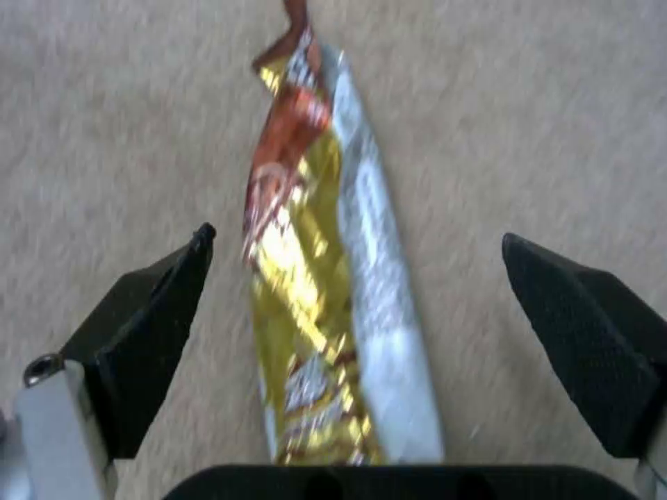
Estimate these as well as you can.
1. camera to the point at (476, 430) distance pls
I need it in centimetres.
15.3cm.
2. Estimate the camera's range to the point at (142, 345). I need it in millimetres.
79mm.
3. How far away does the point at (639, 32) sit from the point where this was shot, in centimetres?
23.8cm.
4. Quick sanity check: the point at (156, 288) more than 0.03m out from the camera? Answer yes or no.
Yes.
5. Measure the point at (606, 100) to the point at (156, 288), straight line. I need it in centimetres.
27.4cm.
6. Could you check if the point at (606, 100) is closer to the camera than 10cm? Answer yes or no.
No.
